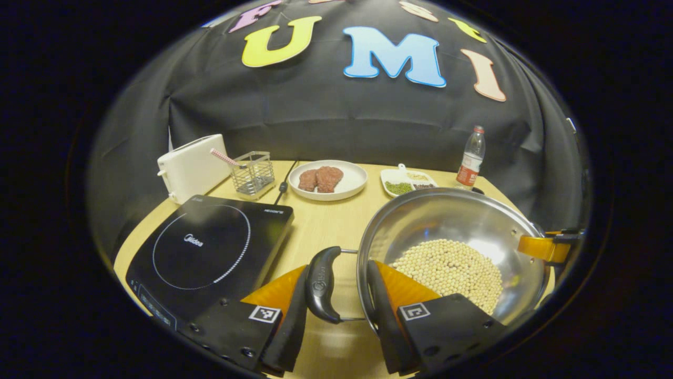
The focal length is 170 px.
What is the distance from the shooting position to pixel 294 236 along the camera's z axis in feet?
0.996

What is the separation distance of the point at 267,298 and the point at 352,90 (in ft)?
2.009

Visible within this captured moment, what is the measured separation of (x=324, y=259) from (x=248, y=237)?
14.8cm

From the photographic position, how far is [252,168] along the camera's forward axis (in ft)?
1.305

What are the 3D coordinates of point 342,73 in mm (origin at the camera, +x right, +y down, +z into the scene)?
(20, -455, 435)

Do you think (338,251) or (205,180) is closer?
(338,251)

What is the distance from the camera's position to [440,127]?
0.480 meters

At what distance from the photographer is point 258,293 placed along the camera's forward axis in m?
0.084

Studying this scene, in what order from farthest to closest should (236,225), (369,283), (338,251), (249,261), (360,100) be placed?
(360,100), (236,225), (249,261), (338,251), (369,283)

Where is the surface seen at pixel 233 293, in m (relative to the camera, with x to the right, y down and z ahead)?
(-0.117, 0.131, 0.130)

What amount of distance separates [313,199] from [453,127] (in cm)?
57.7

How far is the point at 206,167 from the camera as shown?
408mm

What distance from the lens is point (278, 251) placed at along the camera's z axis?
26.7 centimetres

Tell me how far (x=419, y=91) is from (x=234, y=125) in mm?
731

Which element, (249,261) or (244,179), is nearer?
(249,261)

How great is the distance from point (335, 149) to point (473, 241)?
0.535 metres

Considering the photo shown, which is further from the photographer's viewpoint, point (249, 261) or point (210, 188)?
point (210, 188)

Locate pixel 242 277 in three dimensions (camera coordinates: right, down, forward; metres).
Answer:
(-0.114, 0.117, 0.157)

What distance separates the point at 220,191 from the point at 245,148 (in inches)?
10.74

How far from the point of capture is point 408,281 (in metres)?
0.098

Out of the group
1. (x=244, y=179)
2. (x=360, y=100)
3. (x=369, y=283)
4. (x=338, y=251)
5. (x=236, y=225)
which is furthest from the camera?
(x=360, y=100)

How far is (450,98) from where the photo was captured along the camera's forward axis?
403mm

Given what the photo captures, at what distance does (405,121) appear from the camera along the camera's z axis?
496 mm
